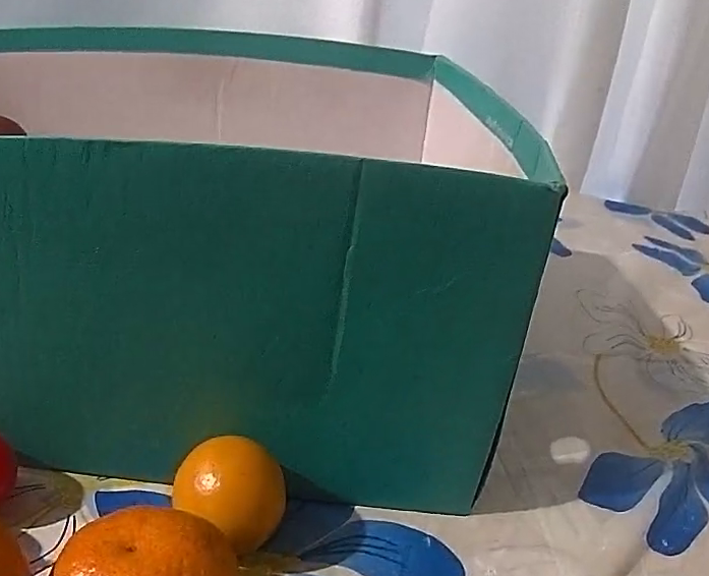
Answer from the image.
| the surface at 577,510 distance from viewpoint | 24.0 cm |
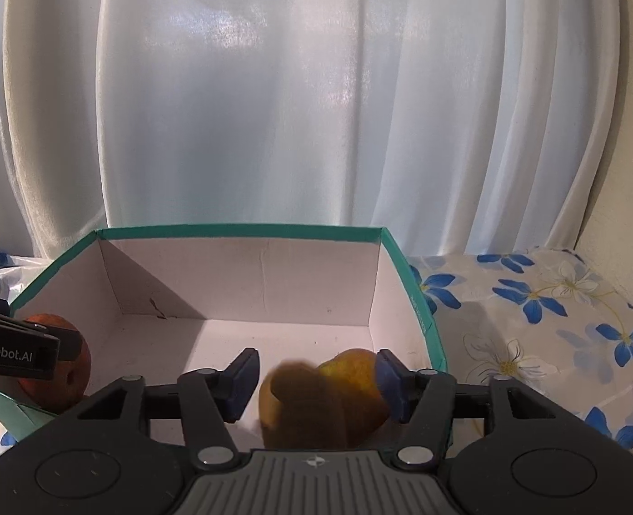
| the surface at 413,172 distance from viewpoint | 39.2 cm |
